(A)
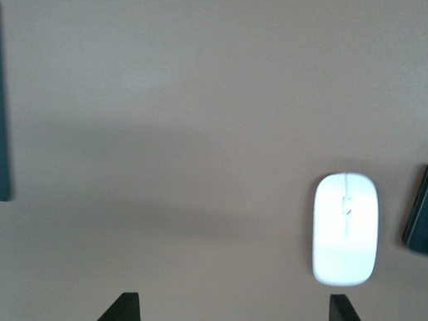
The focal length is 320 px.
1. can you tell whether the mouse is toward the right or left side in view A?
right
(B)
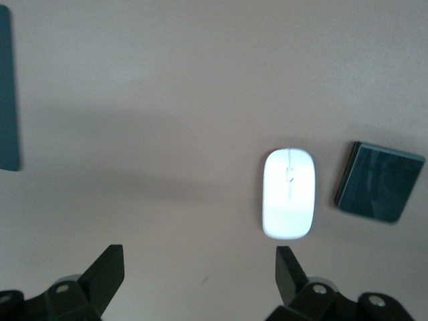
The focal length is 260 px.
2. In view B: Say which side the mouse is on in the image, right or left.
right
